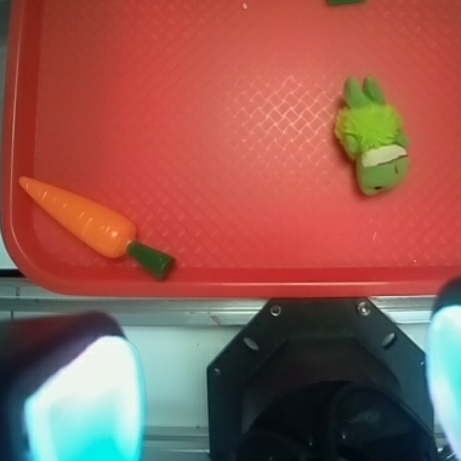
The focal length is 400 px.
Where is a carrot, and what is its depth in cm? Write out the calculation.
Pixel: (95, 225)
Edges: (84, 241), (105, 206)
Span in pixels = sqrt((105 - 84)^2 + (241 - 206)^2) = 41 px
Real span ≈ 2.6 cm
Distance = focal length * real span / span in pixels = 400 * 2.6 / 41 = 25.4 cm
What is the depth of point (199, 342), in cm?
27.5
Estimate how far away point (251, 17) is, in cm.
29.0
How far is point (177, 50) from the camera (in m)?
0.287
